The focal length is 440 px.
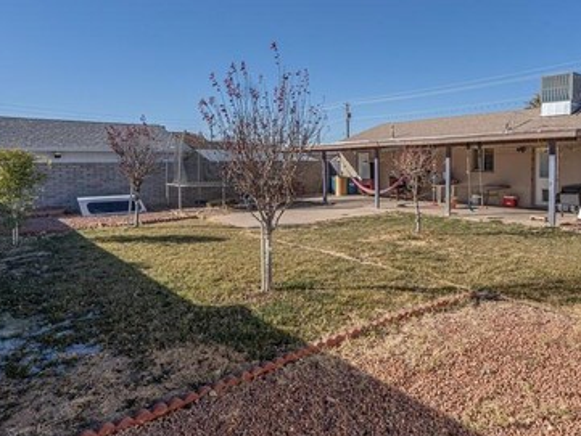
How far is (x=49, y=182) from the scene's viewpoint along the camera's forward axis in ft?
52.8

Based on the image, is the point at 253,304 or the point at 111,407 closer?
the point at 111,407

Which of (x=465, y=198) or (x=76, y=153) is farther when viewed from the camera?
(x=76, y=153)

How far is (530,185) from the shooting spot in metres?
14.0

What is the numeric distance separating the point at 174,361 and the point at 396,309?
7.28 ft

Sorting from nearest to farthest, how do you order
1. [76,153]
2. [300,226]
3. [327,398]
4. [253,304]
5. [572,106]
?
[327,398]
[253,304]
[300,226]
[572,106]
[76,153]

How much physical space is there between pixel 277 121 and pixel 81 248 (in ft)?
18.3

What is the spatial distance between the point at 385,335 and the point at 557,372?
142 centimetres

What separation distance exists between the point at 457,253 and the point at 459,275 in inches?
64.9

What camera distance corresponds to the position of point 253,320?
14.8 feet

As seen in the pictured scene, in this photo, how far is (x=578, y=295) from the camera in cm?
477

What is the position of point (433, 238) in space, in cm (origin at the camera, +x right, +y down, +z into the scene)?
(305, 44, 899)

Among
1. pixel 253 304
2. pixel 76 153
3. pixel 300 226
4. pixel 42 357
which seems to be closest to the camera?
pixel 42 357

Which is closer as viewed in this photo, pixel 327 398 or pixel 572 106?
pixel 327 398

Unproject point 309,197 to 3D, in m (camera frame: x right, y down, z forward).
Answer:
(1.03, -1.03, 20.79)

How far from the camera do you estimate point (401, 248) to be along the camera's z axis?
8.08 metres

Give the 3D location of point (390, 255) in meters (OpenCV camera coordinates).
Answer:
(1.77, 0.63, 7.54)

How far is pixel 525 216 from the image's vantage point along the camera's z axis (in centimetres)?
1181

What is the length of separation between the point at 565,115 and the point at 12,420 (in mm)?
16901

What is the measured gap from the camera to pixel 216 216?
14376 mm

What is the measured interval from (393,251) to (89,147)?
59.7 ft

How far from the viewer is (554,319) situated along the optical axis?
4066mm

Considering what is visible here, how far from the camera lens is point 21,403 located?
126 inches
